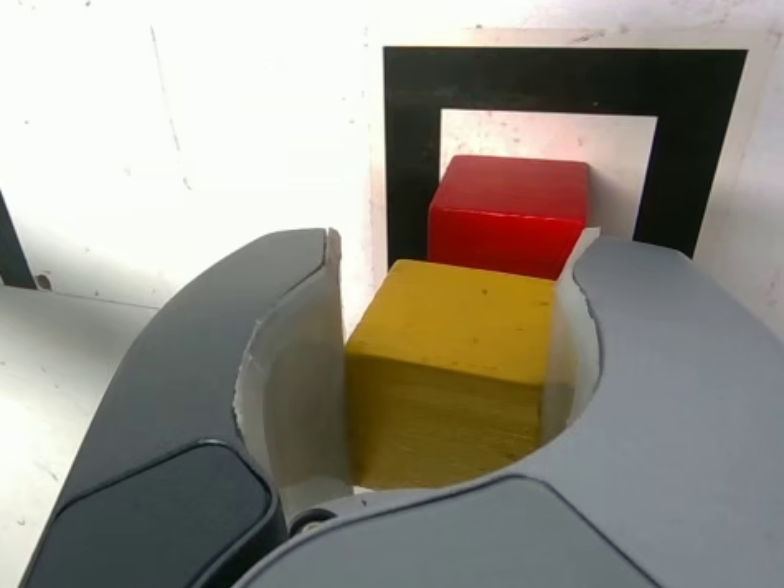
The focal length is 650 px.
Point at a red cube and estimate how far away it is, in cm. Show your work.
Pixel: (504, 213)
Endpoints: (431, 208), (584, 222)
Apparent span = sqrt((584 - 431)^2 + (222 - 208)^2) = 154 px
True span: about 3.9 cm
Depth = focal length * true span / apparent span = 650 * 3.9 / 154 = 16.5 cm
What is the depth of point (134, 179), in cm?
24.9
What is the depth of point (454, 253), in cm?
17.6
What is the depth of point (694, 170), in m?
0.184
